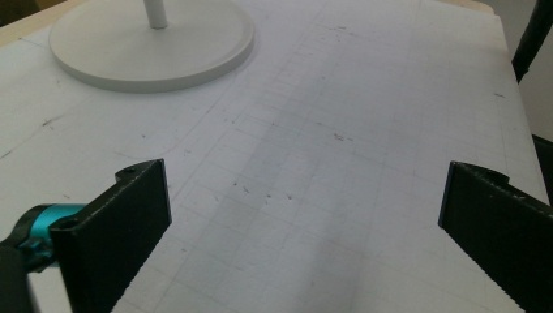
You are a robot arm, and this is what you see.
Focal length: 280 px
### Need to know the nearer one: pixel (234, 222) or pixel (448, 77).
pixel (234, 222)

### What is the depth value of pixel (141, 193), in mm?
80 mm

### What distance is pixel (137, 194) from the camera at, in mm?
78 mm

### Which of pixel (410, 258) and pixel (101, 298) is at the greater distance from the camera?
pixel (410, 258)

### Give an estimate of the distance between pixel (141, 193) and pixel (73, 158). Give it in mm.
162 mm

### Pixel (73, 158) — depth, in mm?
201 mm

